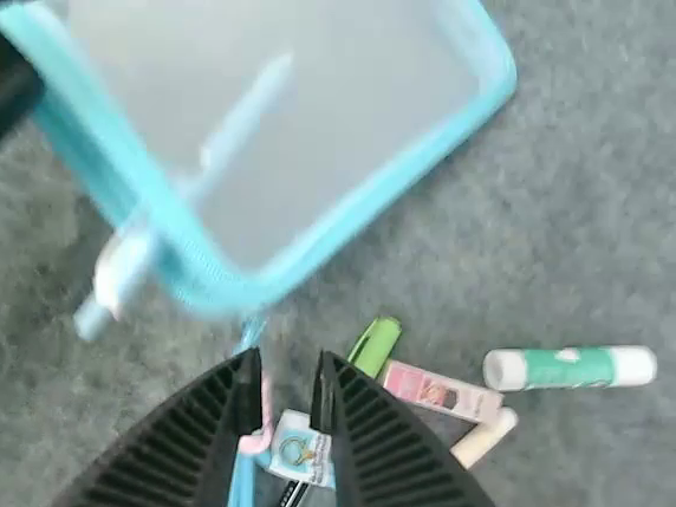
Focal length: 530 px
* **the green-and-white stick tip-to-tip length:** 8.5 centimeters
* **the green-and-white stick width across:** 1.9 centimeters
